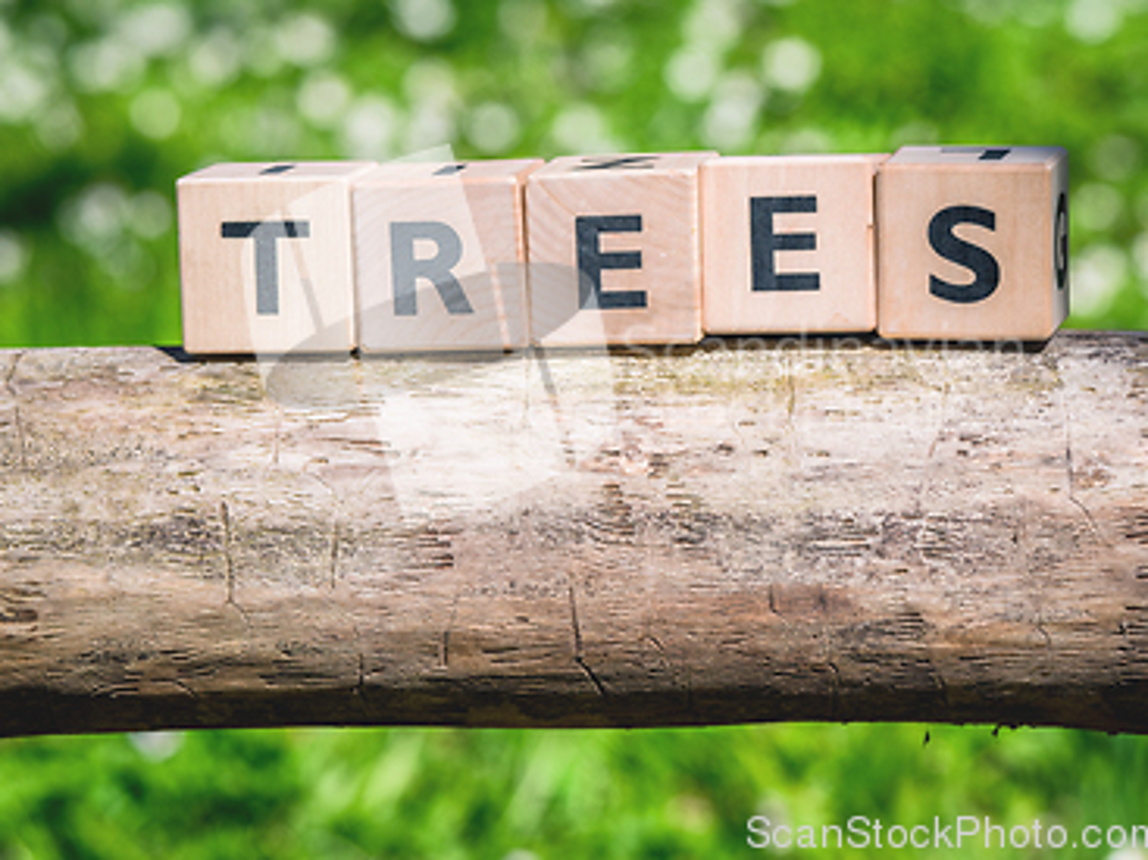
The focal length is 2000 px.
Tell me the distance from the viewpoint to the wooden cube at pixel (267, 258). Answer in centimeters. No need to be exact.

roughly 34 centimeters

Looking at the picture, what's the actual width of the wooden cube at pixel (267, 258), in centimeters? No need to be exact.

roughly 3 centimeters

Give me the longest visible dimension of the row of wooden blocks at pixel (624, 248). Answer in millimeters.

roughly 148 millimeters

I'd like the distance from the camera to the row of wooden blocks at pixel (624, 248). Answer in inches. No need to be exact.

roughly 13 inches

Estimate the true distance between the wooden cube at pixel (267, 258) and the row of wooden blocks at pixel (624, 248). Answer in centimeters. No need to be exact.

roughly 6 centimeters

